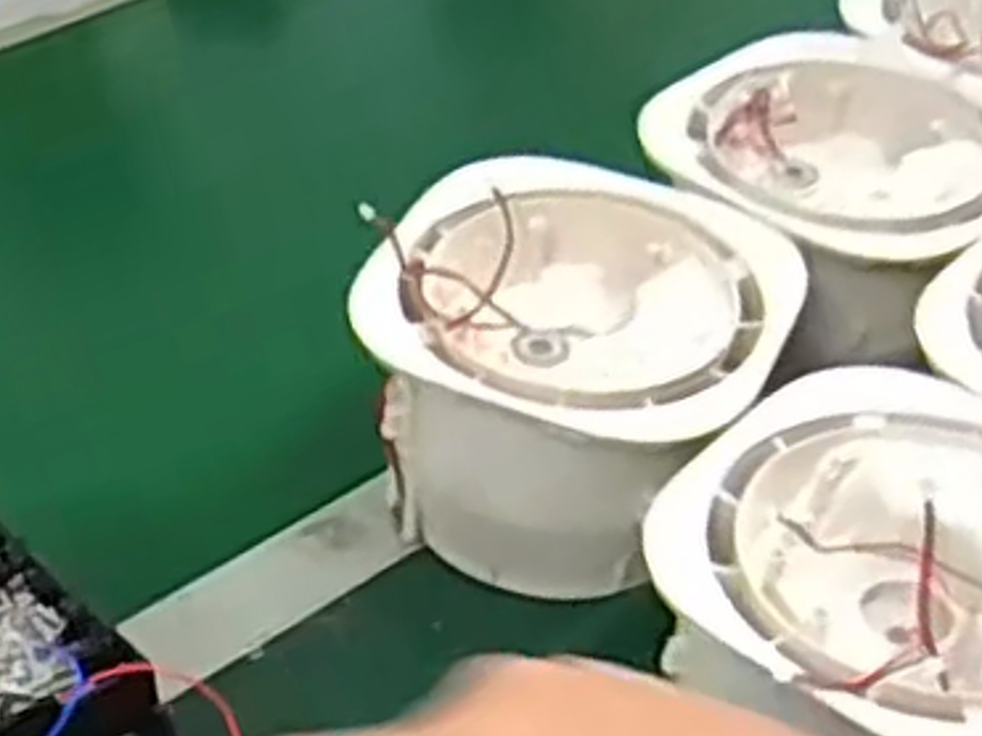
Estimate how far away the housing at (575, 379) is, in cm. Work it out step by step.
Edge pixels: (347, 307), (804, 307)
Physical span ≈ 16.2 cm
Span in the image = 804 - 347 = 457 px
Focal length ≈ 1550 px
Distance = focal length · physical span / span in the image = 1550 · 16.2 / 457 = 54.9 cm
